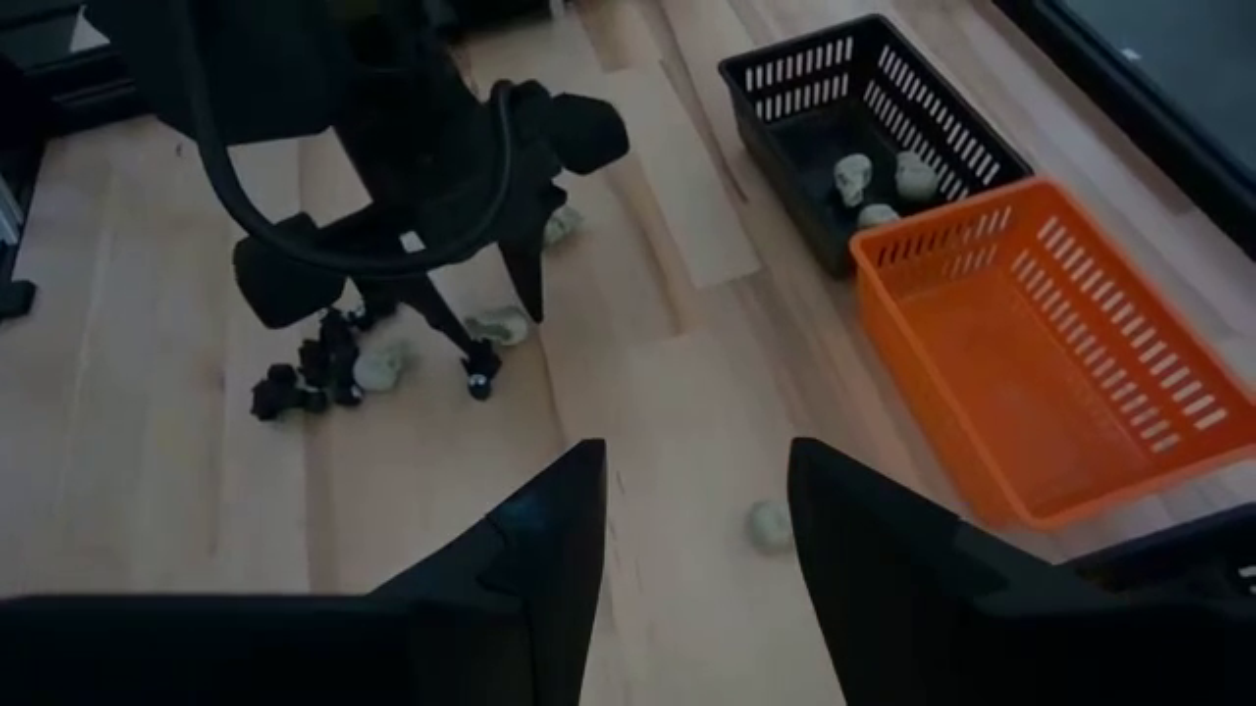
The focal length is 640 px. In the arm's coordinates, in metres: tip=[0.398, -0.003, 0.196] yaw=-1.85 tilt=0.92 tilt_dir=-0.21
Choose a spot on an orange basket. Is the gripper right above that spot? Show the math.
Orange basket: at (1080, 404)
Where the gripper would land: (699, 640)
Error right in the picture ≈ 0.195 m
Error up in the picture ≈ 0.105 m
Picture right, in the arm's axes = (cos(yaw), sin(yaw)) = (cos(-1.85), sin(-1.85)) = (-0.276, -0.961)
Picture up, in the arm's axes = (-sin(yaw), cos(yaw)) = (0.961, -0.276)
Move = error right × picture right + error up × picture up = 0.195 × (-0.276, -0.961) + 0.105 × (0.961, -0.276) = (0.047, -0.216) m
Goal = tip + move = (0.398, -0.003) + (0.047, -0.216) = (0.445, -0.219) m
Length of the move = √(0.047² + (-0.216)²) = 0.221 m
Lined up (within 0.02 m)? 0.221 ≥ 0.02, so no
